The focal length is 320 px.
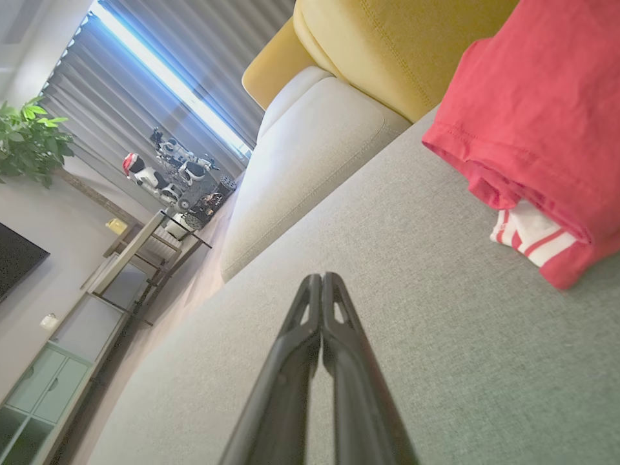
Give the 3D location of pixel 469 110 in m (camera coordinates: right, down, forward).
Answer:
(0.109, -0.083, 0.220)

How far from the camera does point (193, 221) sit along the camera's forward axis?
3.589 meters

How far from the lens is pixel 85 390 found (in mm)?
2040

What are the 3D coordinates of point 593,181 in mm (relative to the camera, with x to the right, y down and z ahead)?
(127, -23, 138)

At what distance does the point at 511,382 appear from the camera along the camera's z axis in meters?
0.153

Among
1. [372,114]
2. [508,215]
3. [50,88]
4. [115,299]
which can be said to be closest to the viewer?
[508,215]

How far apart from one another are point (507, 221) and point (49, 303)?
3118 millimetres

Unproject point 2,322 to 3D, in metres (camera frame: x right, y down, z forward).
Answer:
(-2.104, 0.613, 2.112)

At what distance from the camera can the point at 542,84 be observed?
0.579 feet

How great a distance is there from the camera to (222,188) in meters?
3.572

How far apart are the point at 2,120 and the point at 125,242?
1.415 metres

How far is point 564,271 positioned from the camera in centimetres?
15.5

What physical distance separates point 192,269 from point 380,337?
8.411 ft

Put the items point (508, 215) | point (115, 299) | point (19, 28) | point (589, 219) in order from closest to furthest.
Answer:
point (589, 219)
point (508, 215)
point (115, 299)
point (19, 28)

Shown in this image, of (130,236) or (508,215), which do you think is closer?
(508,215)

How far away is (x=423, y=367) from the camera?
0.619 feet

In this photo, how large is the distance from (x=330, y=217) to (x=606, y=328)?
29.9cm

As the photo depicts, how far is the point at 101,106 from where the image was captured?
356.2 cm

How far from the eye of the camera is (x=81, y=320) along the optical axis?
225.8cm

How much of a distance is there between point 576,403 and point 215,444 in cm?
28.1

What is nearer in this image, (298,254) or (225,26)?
(298,254)

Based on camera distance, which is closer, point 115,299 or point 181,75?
point 115,299

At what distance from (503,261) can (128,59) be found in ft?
13.680
